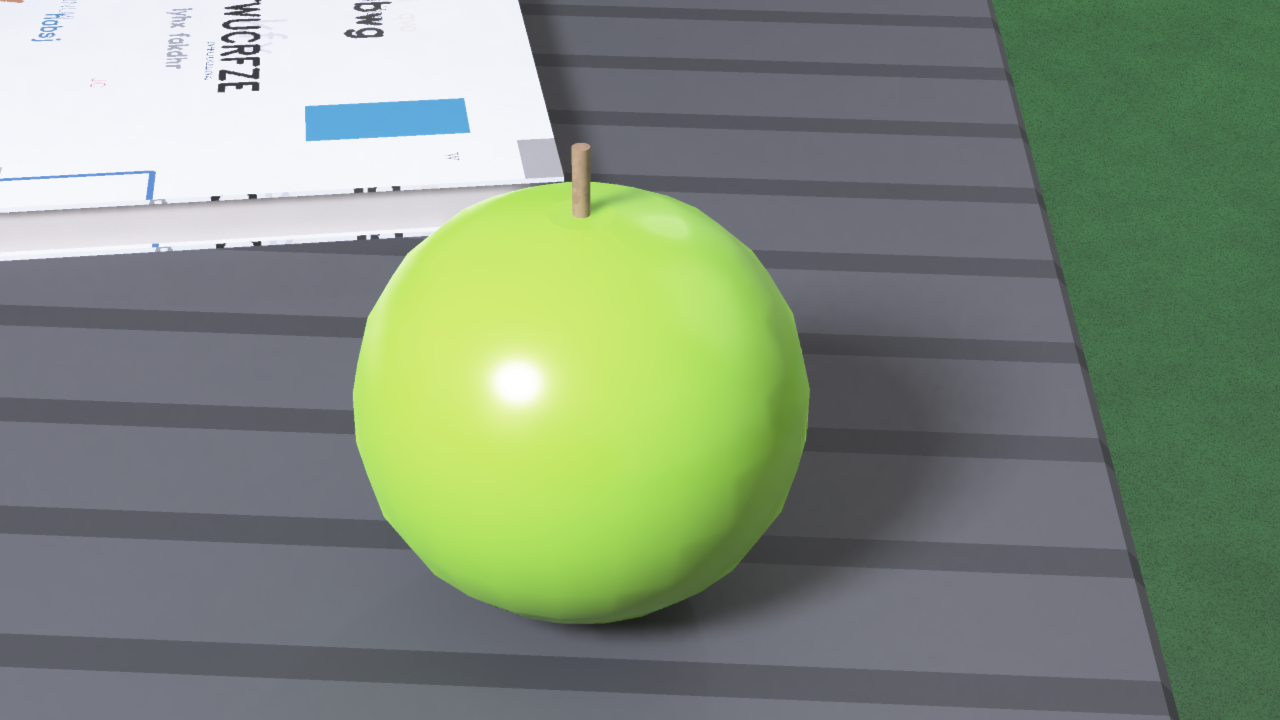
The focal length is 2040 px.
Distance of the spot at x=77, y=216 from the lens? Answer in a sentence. The range from the camera to the spot at x=77, y=216 is 39.0 centimeters.
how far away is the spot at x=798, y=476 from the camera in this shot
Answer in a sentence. The range from the camera to the spot at x=798, y=476 is 33.2 centimeters.
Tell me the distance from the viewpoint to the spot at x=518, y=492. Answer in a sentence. The estimated depth of the spot at x=518, y=492 from the camera is 26.5 centimeters.
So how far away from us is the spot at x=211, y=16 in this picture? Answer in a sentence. Along the camera's viewing axis, the spot at x=211, y=16 is 46.7 centimeters out.
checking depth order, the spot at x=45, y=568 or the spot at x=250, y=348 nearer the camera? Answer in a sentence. Between the spot at x=45, y=568 and the spot at x=250, y=348, the one more in the foreground is the spot at x=45, y=568.
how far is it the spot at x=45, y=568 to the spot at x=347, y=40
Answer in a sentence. As the crow flies, the spot at x=45, y=568 to the spot at x=347, y=40 is 18.1 centimeters.
